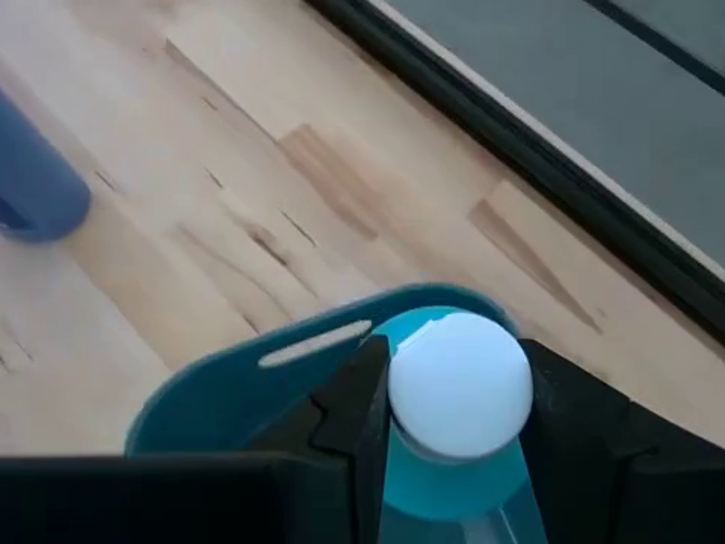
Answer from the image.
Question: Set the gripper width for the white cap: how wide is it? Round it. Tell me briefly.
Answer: 3 cm or so.

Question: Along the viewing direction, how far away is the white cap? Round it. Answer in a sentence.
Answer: I'd say 9 cm.

